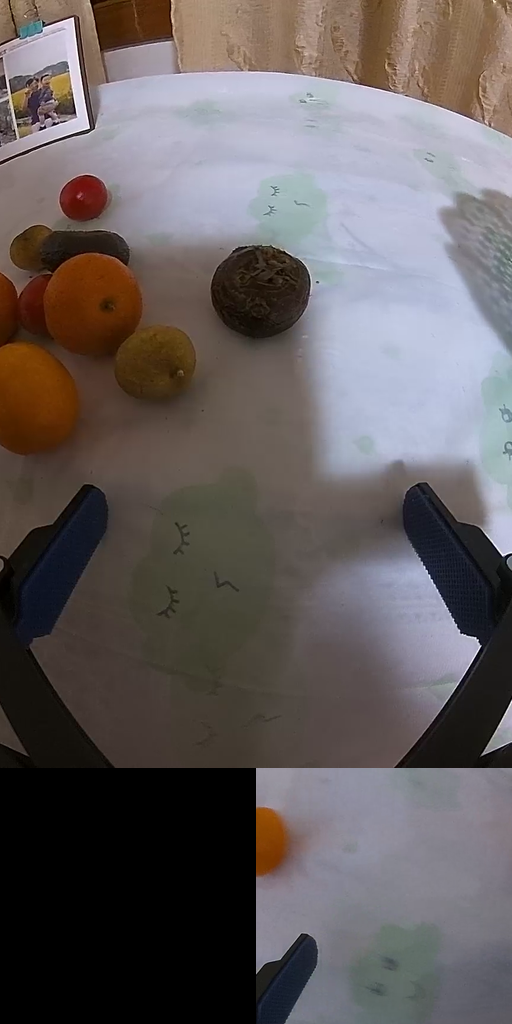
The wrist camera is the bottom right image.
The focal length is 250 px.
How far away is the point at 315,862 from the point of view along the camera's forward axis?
0.469 ft

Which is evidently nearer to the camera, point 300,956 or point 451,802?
point 300,956

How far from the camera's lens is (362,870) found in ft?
0.45

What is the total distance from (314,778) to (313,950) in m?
0.12

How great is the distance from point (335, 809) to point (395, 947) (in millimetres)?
92

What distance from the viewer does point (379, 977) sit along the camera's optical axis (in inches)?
4.81

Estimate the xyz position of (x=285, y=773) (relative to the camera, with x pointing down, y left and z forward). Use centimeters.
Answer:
(-8.9, 7.8, 16.7)

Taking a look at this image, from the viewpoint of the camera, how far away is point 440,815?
0.464 feet

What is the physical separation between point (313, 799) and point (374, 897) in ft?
0.26

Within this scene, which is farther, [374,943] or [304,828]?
[304,828]

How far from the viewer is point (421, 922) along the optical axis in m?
0.13

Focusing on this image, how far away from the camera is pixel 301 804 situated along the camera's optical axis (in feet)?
0.51

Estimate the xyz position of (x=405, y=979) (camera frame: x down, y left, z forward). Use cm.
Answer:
(4.1, -0.9, 12.0)

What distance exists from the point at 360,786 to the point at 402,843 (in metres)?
0.05

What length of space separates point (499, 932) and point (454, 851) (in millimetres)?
51

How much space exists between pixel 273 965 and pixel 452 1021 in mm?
85

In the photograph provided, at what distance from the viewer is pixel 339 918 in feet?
0.43

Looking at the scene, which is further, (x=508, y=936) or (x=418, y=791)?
(x=418, y=791)

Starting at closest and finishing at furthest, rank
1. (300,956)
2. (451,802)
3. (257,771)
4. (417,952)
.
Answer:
(300,956) → (417,952) → (451,802) → (257,771)

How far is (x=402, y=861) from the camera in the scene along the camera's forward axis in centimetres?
13.6

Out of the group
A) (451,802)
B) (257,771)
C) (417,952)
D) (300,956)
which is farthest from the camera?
(257,771)

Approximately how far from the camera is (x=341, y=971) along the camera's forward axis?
12.5 cm

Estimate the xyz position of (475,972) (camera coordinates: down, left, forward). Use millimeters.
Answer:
(39, -44, 116)
